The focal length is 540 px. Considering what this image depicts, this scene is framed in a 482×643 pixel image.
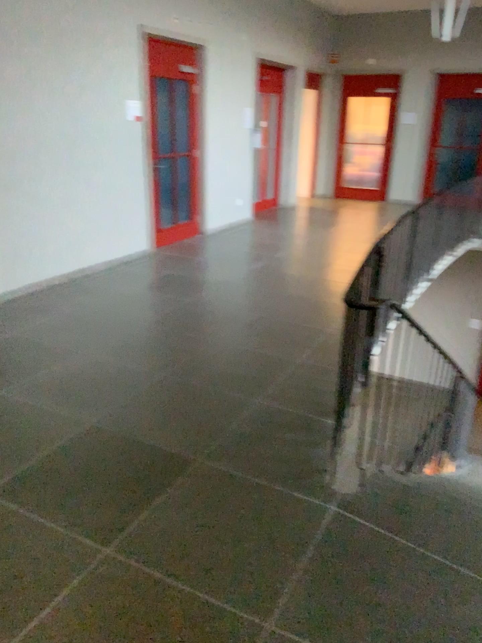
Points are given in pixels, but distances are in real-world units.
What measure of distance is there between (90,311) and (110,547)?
2.69m

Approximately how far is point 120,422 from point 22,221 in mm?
2558

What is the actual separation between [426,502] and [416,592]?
55cm

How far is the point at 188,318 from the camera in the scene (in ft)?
14.6

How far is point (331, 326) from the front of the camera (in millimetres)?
4371

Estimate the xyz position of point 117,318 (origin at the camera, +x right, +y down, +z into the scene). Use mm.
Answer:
(-994, 37, 4375)

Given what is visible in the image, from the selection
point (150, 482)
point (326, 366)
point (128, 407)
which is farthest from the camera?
point (326, 366)

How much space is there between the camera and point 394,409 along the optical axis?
308cm

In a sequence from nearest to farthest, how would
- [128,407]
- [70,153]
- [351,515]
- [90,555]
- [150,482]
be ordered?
[90,555] < [351,515] < [150,482] < [128,407] < [70,153]

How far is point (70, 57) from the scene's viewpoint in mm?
4754

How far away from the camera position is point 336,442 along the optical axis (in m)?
2.75

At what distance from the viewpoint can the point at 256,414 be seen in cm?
308

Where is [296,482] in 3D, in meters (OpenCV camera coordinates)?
(0.26, 0.78, 2.51)

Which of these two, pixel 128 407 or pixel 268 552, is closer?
pixel 268 552

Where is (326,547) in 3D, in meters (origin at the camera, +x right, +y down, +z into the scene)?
(0.34, 0.92, 2.13)

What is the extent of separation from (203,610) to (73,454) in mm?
1129

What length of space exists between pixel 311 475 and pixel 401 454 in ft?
1.93

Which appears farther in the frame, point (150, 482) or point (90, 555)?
point (150, 482)

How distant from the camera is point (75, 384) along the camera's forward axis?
3.34m

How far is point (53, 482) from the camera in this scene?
2461 mm

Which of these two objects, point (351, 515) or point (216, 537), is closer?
point (216, 537)

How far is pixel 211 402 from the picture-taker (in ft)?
10.5

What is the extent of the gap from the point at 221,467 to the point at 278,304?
2414 millimetres
